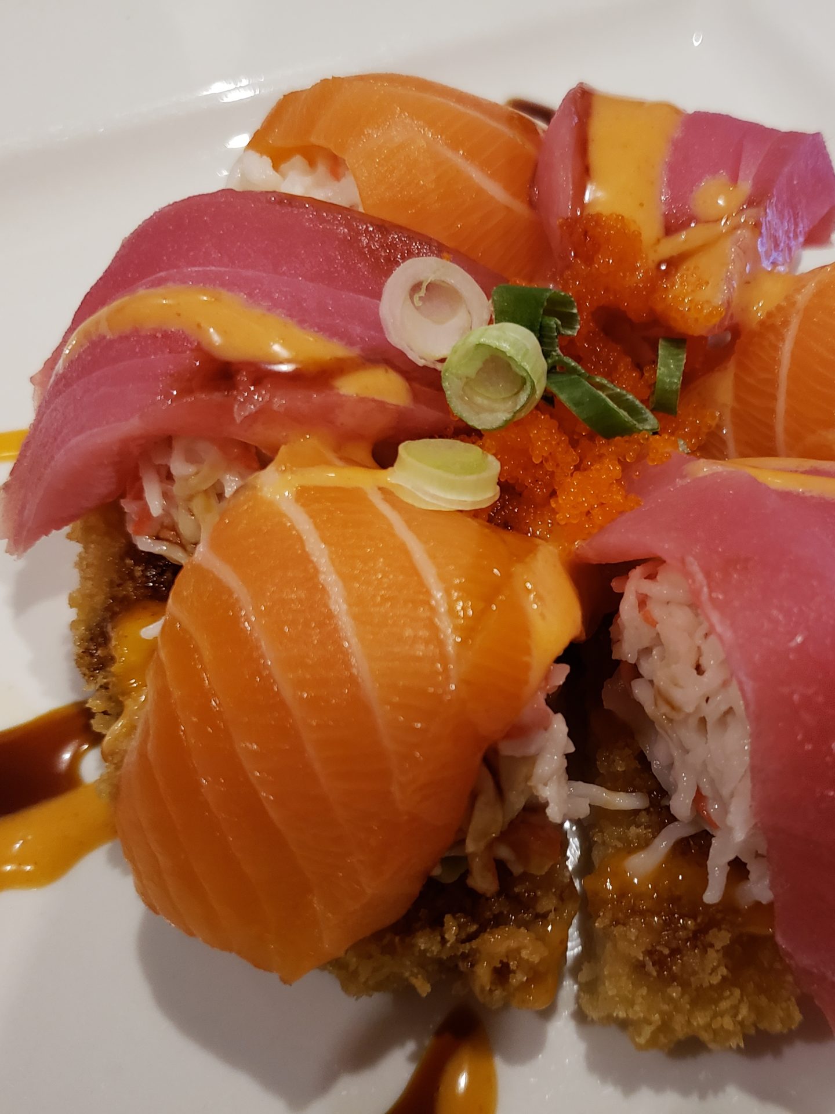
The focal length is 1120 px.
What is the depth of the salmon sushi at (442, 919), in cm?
16.1
